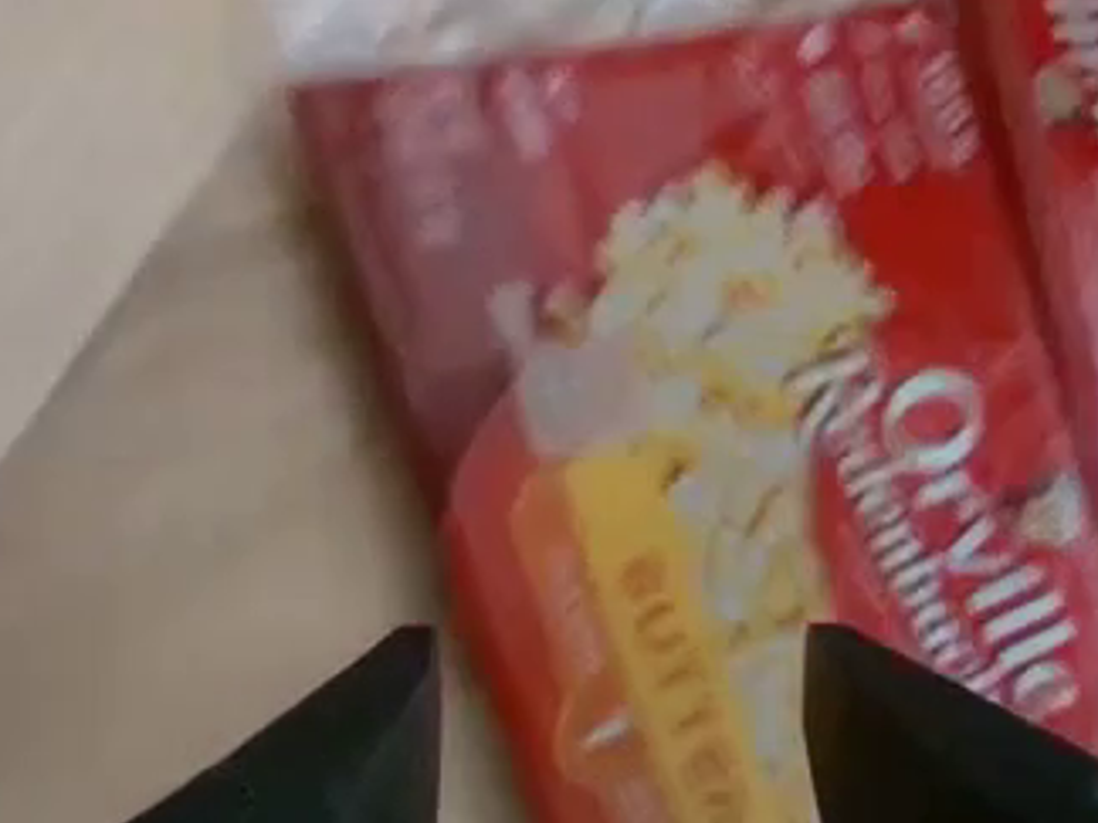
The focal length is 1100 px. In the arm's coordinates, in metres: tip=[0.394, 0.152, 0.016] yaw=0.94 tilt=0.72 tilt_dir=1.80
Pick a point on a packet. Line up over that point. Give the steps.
Packet: at (618, 252)
Where the gripper would land: (546, 661)
Gap right in the image ≈ 0.008 m
Gap up in the image ≈ 0.049 m
Image right, in the arm's axes = (cos(yaw), sin(yaw)) = (cos(0.94), sin(0.94)) = (0.590, 0.808)
Image up, in the arm's axes = (-sin(yaw), cos(yaw)) = (-0.808, 0.590)
Move = gap right * image right + gap up * image up = 0.008 * (0.590, 0.808) + 0.049 * (-0.808, 0.590) = (-0.035, 0.035) m
Goal = tip + move = (0.394, 0.152) + (-0.035, 0.035) = (0.359, 0.187) m
Distance to move = sqrt((-0.035)^2 + 0.035^2) = 0.049 m
Already lined up (within 0.02 m)? 0.049 >= 0.02, so no
